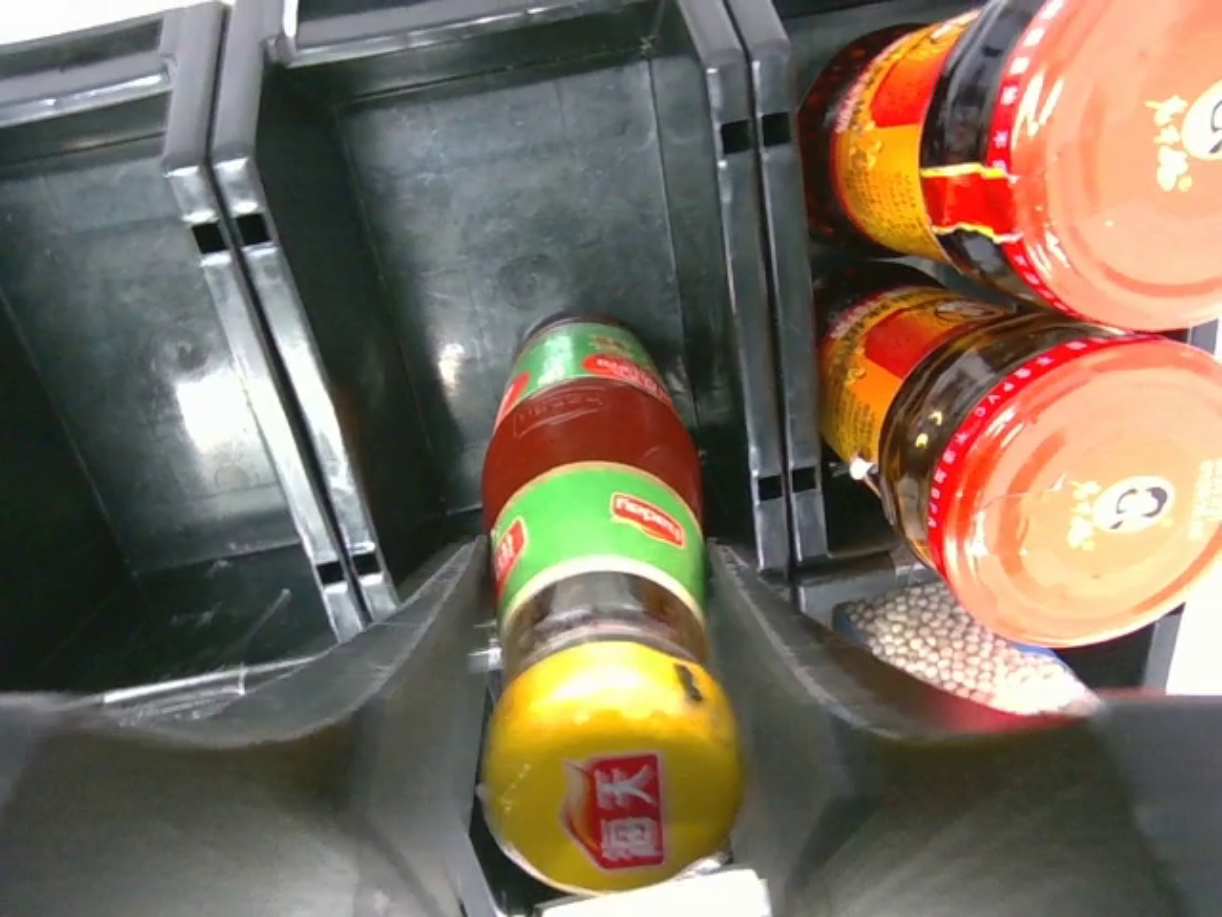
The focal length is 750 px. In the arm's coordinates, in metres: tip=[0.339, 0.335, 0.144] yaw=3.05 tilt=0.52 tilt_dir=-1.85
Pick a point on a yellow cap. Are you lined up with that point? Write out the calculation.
Yellow cap: at (613, 765)
Where the gripper would land: (598, 564)
Error right in the image ≈ -0.003 m
Error up in the image ≈ 0.003 m
Image right, in the arm's axes = (cos(yaw), sin(yaw)) = (cos(3.05), sin(3.05)) = (-0.996, 0.091)
Image up, in the arm's axes = (-sin(yaw), cos(yaw)) = (-0.091, -0.996)
Move = error right × image right + error up × image up = -0.003 × (-0.996, 0.091) + 0.003 × (-0.091, -0.996) = (0.003, -0.003) m
New position = tip + move = (0.339, 0.335) + (0.003, -0.003) = (0.342, 0.332) m
Length of the move = √(0.003² + (-0.003)²) = 0.004 m
Lined up (within 0.02 m)? 0.004 < 0.02, so yes
